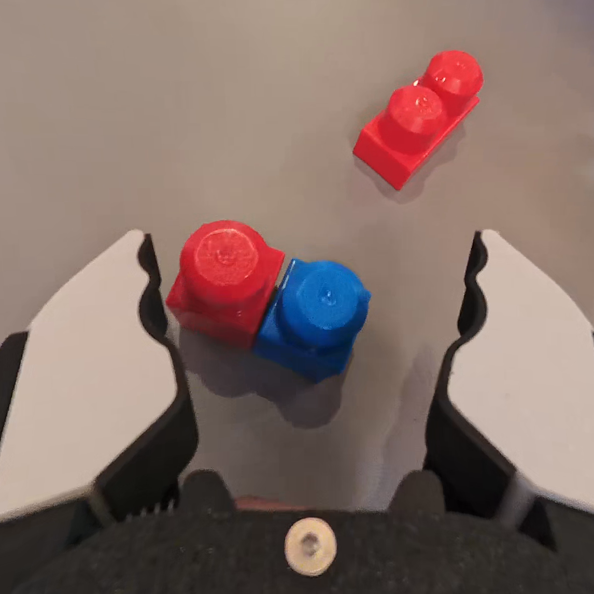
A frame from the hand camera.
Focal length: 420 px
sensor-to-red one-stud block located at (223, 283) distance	12.2 cm
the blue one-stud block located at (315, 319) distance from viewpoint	12.4 cm
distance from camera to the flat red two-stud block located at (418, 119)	16.9 cm
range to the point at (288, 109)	20.6 cm
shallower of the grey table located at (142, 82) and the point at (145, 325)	the point at (145, 325)
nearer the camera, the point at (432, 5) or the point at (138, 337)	the point at (138, 337)
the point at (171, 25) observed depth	21.0 cm
